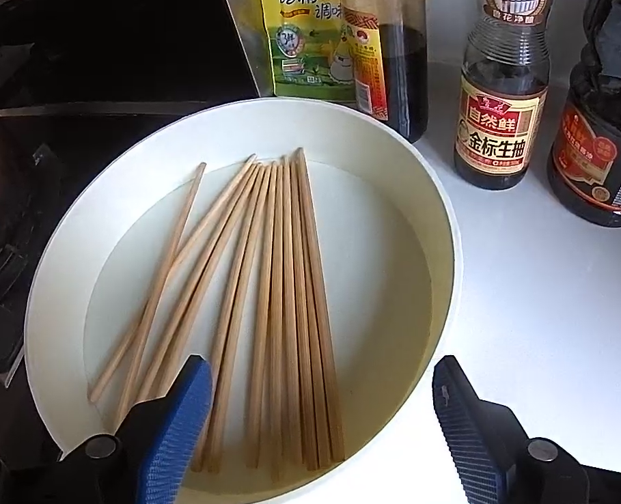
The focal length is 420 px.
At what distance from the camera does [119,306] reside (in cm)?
30.5

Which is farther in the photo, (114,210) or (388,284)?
(114,210)

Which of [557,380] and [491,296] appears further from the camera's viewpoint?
[491,296]

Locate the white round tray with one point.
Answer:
[428, 205]

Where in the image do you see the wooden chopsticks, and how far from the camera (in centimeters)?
(271, 307), 27.5 centimeters

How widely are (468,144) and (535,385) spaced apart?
186 millimetres

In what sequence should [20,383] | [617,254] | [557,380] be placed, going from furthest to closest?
[20,383] > [617,254] > [557,380]

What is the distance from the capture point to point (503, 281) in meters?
0.283

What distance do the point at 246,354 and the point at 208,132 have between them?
186mm

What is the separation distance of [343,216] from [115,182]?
0.622 feet

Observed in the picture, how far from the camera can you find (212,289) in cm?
29.7

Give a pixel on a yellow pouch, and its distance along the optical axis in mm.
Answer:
(302,20), 380 mm

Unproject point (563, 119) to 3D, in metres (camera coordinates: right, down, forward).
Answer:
(0.196, -0.106, 0.274)

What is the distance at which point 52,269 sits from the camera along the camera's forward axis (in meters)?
0.279

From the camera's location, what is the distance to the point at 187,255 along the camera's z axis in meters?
0.317

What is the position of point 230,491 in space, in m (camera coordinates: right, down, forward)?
(-0.048, 0.140, 0.215)

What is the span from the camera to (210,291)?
0.295 meters

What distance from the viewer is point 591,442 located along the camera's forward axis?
0.675 feet

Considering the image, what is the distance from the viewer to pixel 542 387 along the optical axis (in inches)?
9.26

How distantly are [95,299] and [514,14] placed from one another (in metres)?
0.367
